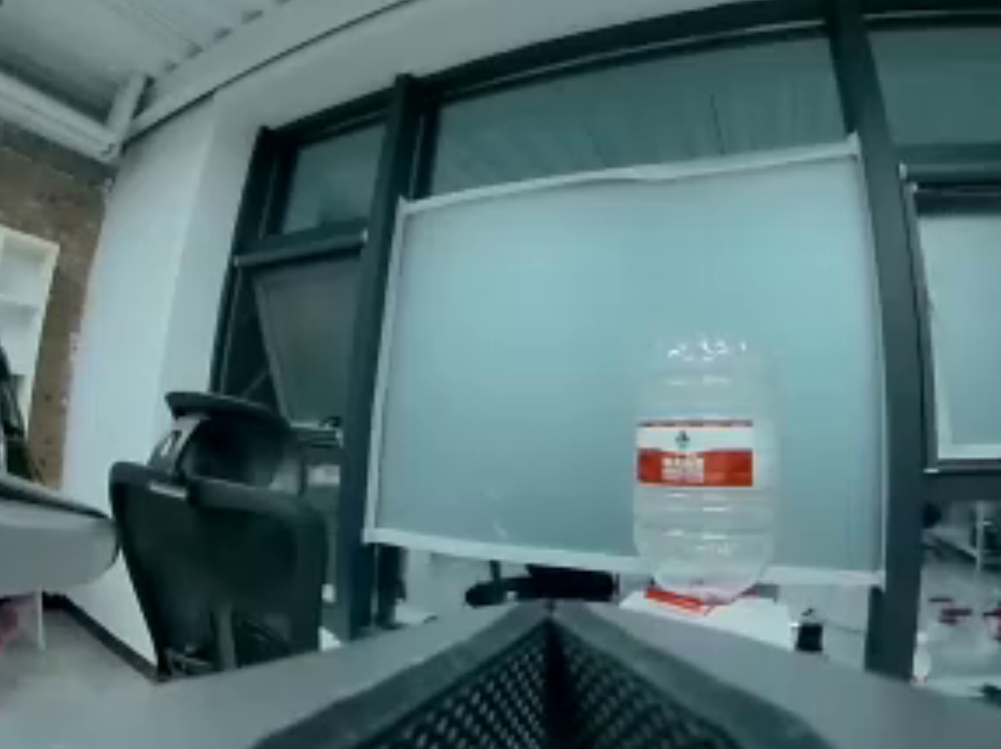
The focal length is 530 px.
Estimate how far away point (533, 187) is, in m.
1.715
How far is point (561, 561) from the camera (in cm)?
143.7
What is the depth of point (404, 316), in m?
1.790
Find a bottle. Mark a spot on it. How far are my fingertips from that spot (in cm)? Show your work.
Where the fingertips would meet: pixel (531, 580), depth: about 10.7 cm
Bottle: pixel (708, 463), depth: about 74.5 cm
Forward = object depth - fingertip depth = 74.5 - 10.7 = 63.8 cm
Right of the fingertips: about 21.9 cm
Down from the fingertips: about 13.9 cm
Distance = sqrt(forward^2 + right^2 + down^2) = sqrt(63.8^2 + 21.9^2 + 13.9^2) = 68.9 cm
